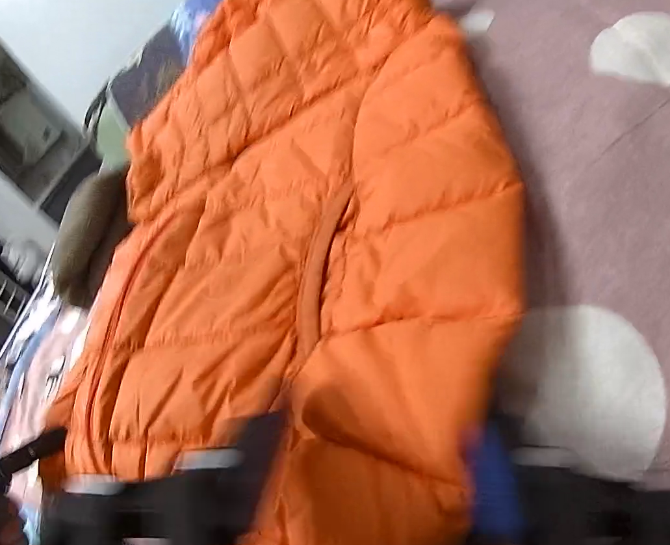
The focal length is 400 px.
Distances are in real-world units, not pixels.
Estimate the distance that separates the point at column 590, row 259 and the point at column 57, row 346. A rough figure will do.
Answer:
roughly 77 centimeters
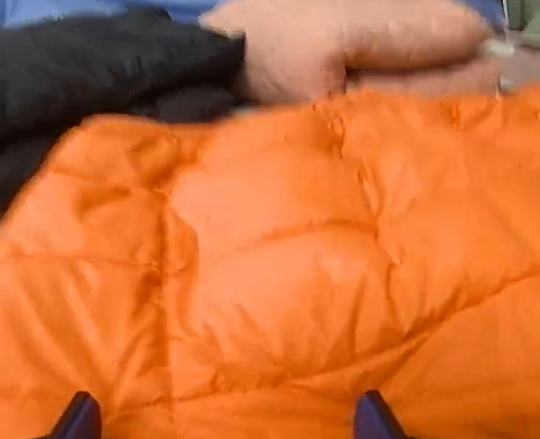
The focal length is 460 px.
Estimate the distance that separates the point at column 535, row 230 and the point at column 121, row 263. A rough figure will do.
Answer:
roughly 16 centimeters
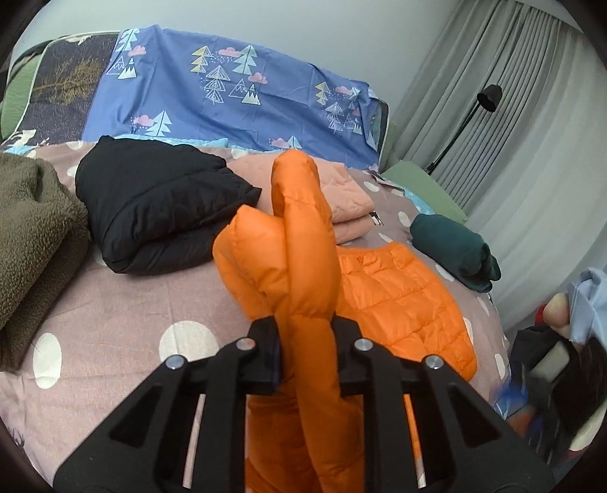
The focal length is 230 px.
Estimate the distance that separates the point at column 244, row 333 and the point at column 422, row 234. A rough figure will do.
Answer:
roughly 57 centimeters
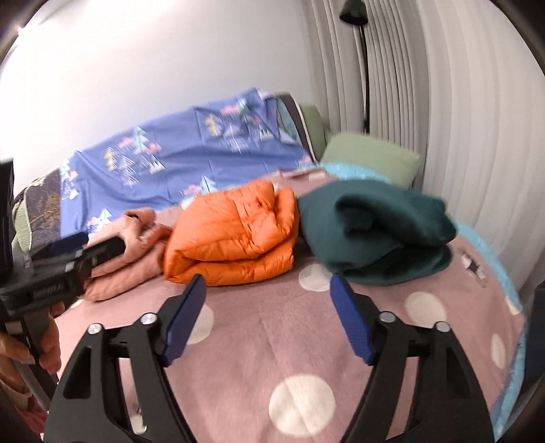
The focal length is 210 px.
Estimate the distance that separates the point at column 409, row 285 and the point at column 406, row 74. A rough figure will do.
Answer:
roughly 85 centimeters
